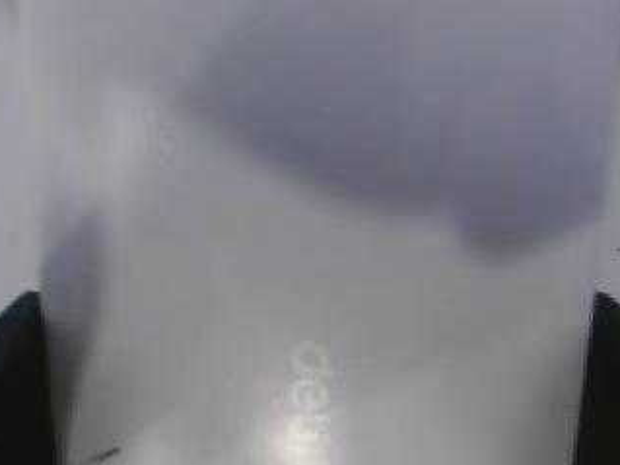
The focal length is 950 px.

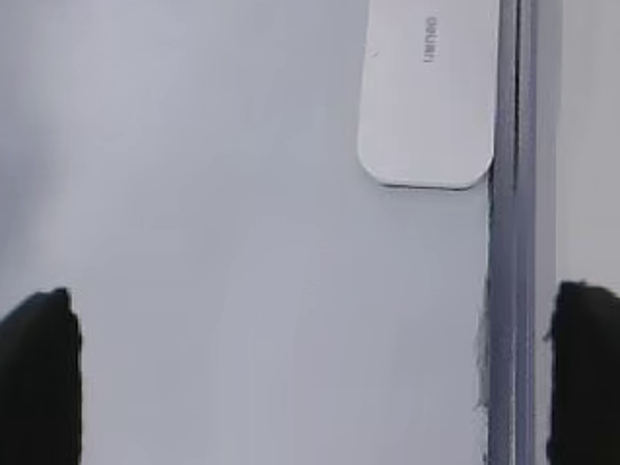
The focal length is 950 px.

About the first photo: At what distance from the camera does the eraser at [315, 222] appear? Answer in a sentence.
Its depth is about 101 millimetres.

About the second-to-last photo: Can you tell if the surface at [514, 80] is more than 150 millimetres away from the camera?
no

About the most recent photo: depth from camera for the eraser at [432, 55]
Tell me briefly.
433 millimetres or so.

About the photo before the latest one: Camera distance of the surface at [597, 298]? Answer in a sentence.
It's about 113 millimetres away.

